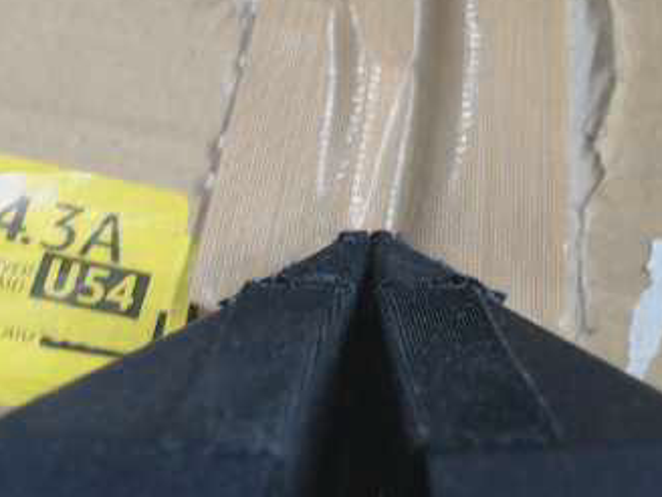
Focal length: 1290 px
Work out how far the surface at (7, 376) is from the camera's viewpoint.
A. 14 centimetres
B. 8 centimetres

A

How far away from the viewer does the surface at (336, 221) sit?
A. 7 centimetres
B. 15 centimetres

B

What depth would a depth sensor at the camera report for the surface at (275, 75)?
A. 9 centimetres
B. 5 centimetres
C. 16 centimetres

C

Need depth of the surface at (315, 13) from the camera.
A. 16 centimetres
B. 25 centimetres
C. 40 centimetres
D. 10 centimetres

A

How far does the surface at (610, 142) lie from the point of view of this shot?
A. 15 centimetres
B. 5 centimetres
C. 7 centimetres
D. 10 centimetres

A

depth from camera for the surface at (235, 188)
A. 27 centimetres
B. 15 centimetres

B

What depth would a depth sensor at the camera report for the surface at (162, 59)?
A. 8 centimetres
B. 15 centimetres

B

